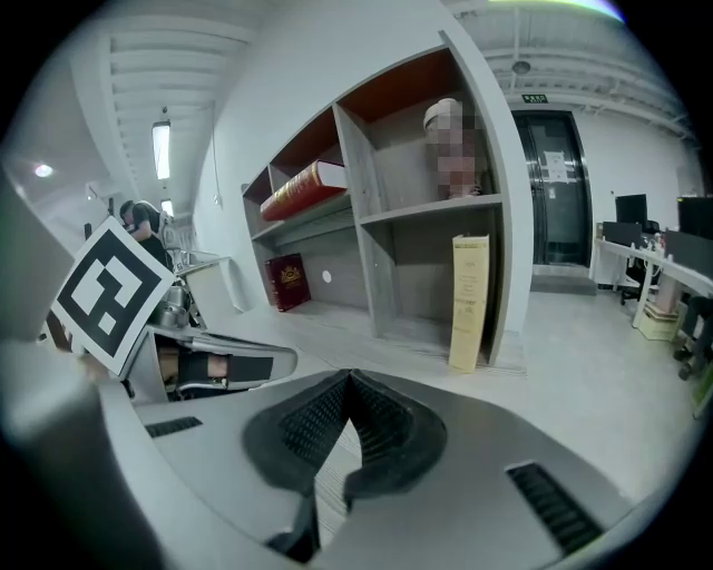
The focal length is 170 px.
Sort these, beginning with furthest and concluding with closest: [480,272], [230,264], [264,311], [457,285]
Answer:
[230,264] > [264,311] > [457,285] > [480,272]

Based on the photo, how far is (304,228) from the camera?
611 millimetres

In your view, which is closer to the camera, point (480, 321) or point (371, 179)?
point (480, 321)

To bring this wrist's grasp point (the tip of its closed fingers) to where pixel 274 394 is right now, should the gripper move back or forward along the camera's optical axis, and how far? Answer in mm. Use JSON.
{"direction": "back", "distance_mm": 36}

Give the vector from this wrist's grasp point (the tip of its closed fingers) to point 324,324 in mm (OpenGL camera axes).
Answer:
(-89, -67, -406)

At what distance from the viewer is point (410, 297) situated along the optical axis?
46.1 cm

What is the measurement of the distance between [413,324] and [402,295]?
91 mm

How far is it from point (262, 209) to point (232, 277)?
61.38 inches

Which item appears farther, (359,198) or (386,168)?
(386,168)

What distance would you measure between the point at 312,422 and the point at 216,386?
0.261 feet

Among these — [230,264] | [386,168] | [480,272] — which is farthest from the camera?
[230,264]

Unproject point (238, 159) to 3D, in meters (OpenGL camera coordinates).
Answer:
(-0.760, 0.825, -0.811)

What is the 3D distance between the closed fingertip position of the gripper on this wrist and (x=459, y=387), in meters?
0.23

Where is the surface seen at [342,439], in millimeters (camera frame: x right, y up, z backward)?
(-17, -202, -176)

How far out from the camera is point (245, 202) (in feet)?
2.11

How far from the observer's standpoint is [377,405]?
0.08m

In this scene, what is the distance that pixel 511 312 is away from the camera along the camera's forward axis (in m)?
0.30

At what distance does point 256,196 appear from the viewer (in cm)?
65.5

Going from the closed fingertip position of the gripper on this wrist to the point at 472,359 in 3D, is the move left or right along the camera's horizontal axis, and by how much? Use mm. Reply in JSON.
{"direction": "right", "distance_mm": 199}

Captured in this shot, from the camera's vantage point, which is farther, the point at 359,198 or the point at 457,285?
the point at 359,198

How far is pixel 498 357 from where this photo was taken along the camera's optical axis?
9.70 inches

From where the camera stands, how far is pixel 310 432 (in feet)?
0.21

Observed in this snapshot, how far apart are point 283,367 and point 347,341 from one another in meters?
0.30

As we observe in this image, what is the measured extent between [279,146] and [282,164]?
24.4cm

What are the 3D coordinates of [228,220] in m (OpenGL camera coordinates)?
(-1.073, 0.553, -1.178)

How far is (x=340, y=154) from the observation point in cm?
40.3

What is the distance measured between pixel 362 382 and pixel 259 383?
0.08 meters
